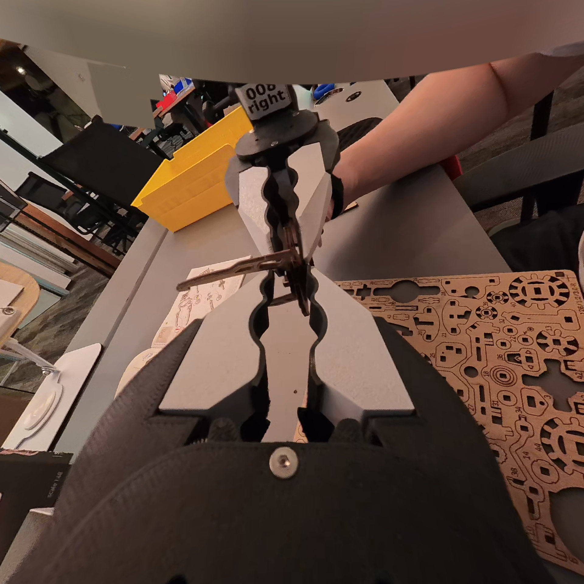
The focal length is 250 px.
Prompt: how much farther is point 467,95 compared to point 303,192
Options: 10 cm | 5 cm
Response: 10 cm

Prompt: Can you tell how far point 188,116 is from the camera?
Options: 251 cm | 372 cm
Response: 372 cm

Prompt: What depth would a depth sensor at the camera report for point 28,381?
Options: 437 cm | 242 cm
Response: 242 cm

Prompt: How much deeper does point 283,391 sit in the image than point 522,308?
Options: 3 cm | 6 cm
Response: 6 cm

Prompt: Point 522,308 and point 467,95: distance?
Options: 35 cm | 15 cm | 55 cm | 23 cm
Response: 23 cm

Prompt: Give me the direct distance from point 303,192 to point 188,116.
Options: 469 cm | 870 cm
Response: 469 cm

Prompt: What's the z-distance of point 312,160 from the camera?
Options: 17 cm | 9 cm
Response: 17 cm

